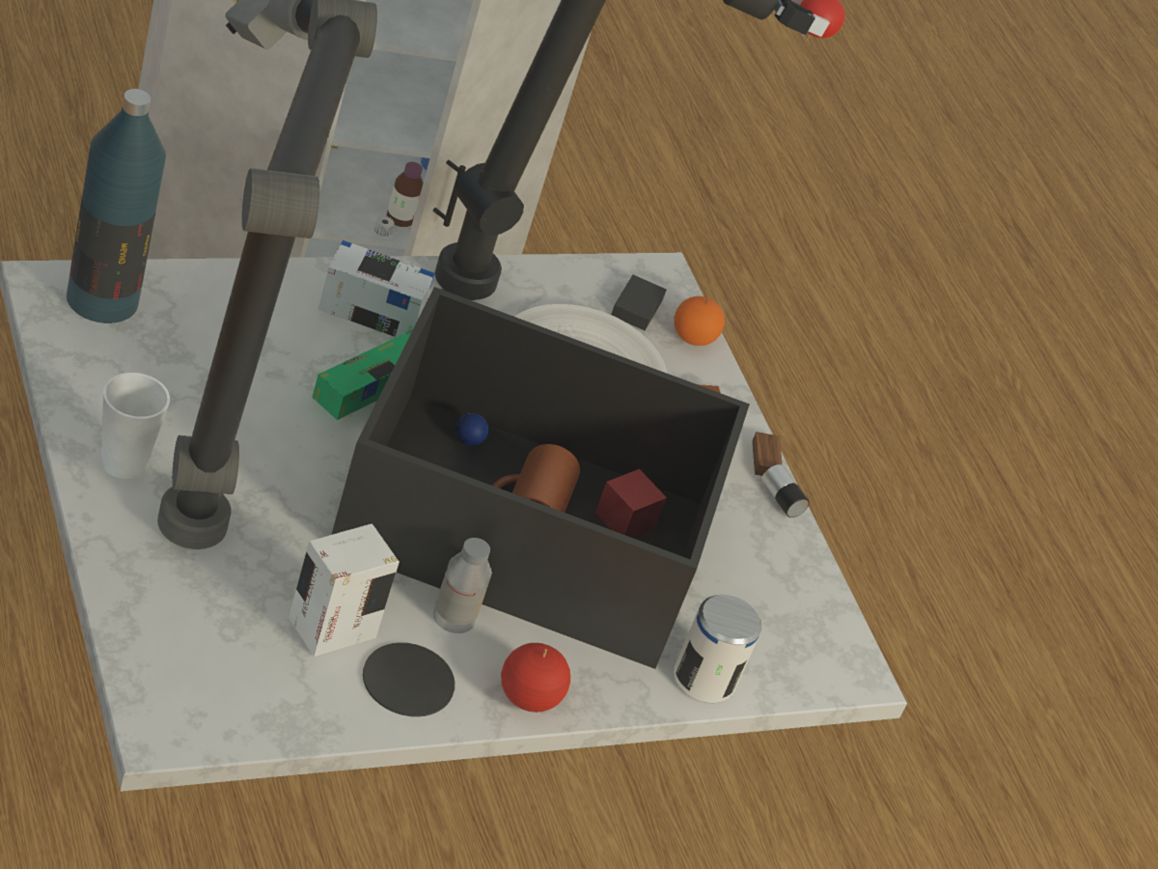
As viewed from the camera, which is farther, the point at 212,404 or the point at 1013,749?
the point at 1013,749

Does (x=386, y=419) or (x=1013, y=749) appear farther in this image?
(x=1013, y=749)

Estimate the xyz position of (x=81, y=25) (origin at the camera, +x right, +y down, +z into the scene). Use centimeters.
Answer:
(-96.7, -79.4, 499.5)

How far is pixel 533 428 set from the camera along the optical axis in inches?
123.75

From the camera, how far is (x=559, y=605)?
291.1 centimetres

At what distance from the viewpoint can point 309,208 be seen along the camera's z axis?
8.071ft

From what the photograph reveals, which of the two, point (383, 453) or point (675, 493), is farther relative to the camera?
point (675, 493)

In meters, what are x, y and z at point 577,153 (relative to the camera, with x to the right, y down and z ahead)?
(-0.003, -0.559, 5.109)

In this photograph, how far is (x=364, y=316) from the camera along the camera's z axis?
3.224m

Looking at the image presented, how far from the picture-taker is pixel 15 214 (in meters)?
4.547

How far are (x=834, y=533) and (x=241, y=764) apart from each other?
198.0 centimetres

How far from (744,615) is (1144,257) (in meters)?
2.727

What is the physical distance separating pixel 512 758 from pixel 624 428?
0.982m

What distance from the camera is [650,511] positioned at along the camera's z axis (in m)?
3.063

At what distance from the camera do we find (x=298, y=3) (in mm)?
2858

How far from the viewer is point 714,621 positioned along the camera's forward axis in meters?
2.858

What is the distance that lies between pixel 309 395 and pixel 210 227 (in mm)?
1169
